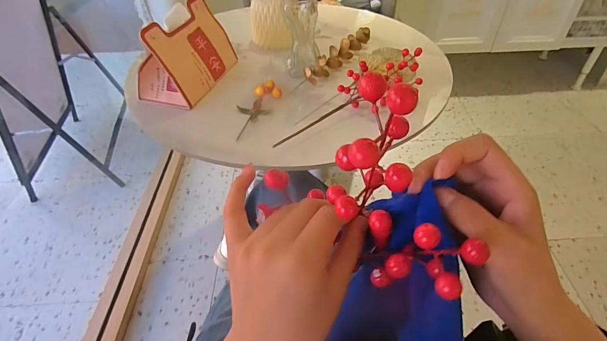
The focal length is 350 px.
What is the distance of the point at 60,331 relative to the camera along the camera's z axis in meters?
1.097

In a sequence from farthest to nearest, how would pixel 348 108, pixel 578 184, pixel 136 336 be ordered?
pixel 578 184
pixel 136 336
pixel 348 108

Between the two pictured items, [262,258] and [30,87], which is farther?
[30,87]

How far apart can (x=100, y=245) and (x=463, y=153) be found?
1.415 meters

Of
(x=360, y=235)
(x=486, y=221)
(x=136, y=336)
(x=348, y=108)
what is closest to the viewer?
(x=486, y=221)

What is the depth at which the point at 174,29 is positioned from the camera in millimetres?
637

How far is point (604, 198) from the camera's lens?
4.332 feet

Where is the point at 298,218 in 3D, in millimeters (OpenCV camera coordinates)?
(-2, 30, 213)

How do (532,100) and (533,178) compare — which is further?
(532,100)

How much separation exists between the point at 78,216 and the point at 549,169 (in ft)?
6.434

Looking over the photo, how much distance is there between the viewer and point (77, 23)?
5.392 ft

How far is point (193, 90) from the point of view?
0.653 meters

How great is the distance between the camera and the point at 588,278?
1.101m

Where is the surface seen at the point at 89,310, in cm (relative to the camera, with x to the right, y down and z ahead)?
(-68.3, 45.1, 113.8)

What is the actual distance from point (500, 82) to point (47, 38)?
233.7 cm

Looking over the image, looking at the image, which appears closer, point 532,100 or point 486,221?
point 486,221

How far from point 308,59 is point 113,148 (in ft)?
4.314

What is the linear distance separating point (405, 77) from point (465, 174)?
530 millimetres

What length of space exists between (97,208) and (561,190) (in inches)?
74.38

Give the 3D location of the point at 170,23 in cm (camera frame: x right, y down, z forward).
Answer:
(-23.7, -26.4, 63.4)

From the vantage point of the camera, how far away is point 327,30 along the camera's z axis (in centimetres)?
90.3

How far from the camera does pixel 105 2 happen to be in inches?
64.01

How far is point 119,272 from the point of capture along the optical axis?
45.55 inches
